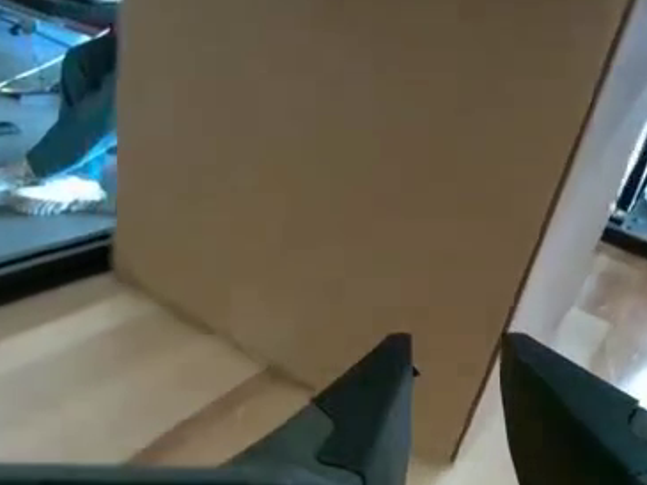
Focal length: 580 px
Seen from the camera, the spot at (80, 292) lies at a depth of 39.5cm.
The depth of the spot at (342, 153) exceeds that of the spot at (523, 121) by 5.9cm.
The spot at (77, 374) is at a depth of 32.6cm.
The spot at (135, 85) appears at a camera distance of 35.0cm.
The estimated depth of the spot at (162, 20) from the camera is 32.5cm.
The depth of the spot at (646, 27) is 20.8cm.
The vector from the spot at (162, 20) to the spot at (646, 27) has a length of 24.1cm.
